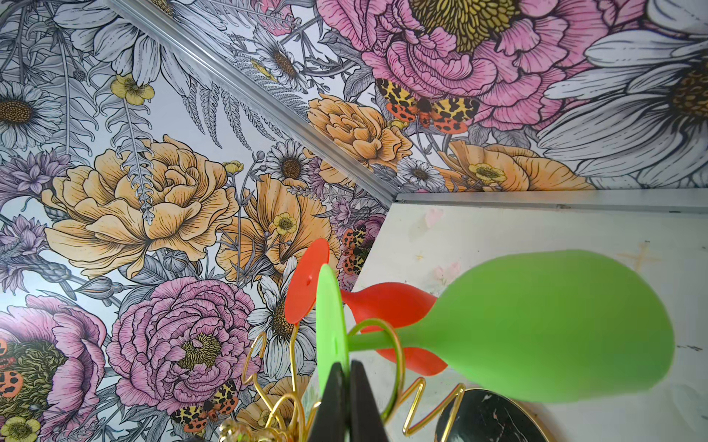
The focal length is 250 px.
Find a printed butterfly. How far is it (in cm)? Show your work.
Position in the image: (448, 112)
Opposite edges: (388, 100), (472, 118)
Apparent size = √((472 - 388)² + (118 - 100)²) = 86 px
Real size ≈ 13.4 cm
Distance = focal length · real size / apparent size = 250 · 13.4 / 86 = 39.0 cm
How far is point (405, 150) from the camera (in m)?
0.533
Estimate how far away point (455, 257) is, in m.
0.479
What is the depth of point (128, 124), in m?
0.521
